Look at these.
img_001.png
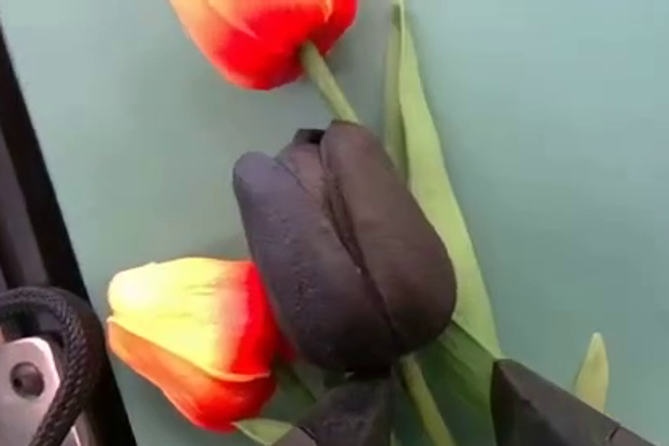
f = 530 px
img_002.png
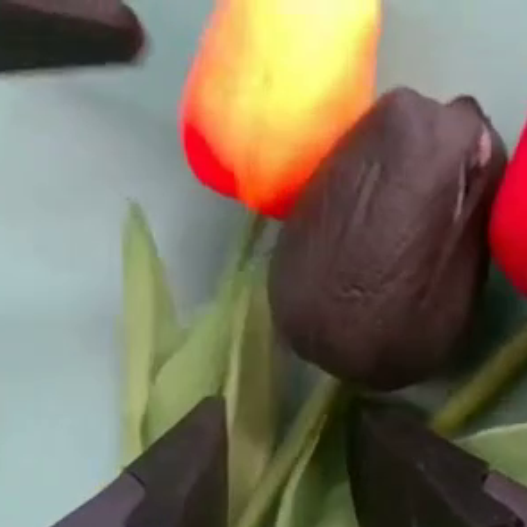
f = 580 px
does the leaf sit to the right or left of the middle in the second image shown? left
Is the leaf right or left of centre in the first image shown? right
